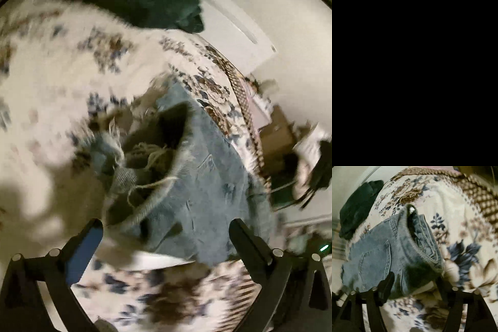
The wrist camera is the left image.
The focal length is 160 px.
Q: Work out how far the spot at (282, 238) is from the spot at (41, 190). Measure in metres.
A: 3.01 metres
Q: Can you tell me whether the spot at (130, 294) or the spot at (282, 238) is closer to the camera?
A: The spot at (130, 294)
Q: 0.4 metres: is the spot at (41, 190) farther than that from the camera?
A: No
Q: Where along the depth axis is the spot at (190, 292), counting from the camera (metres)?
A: 0.28 metres
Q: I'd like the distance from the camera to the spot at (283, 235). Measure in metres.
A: 1.90 metres
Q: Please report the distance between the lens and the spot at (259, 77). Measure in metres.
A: 1.32 metres
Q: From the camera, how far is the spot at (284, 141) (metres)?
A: 1.47 metres
